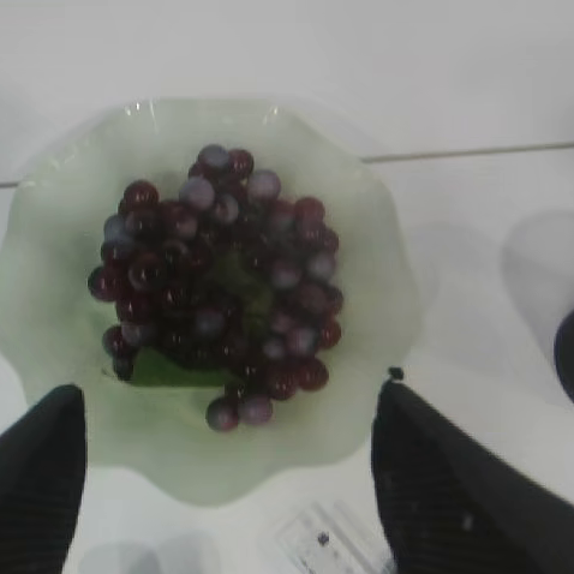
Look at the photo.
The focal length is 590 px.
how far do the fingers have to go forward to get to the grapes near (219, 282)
Approx. 191 mm
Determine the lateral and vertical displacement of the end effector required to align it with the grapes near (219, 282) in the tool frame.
Left 4 mm, down 48 mm
